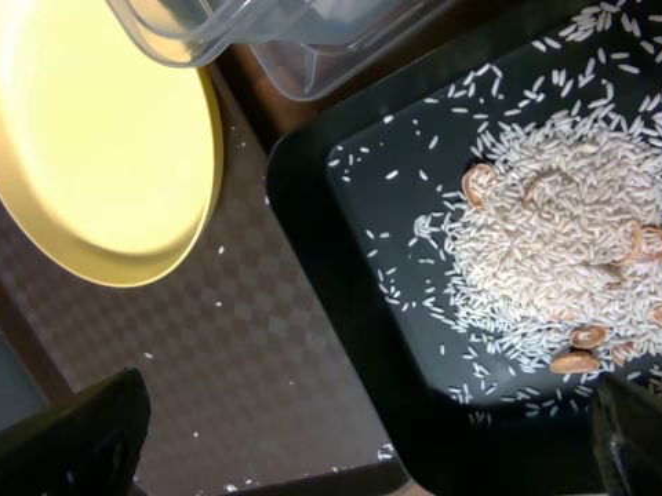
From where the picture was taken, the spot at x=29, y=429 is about 7 centimeters away.
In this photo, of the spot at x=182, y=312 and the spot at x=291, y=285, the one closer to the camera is the spot at x=291, y=285.
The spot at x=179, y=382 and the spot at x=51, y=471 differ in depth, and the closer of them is the spot at x=51, y=471.
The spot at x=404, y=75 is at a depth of 18 centimeters.
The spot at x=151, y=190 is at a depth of 28 centimeters.
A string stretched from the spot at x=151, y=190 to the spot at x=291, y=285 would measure 10 centimeters.
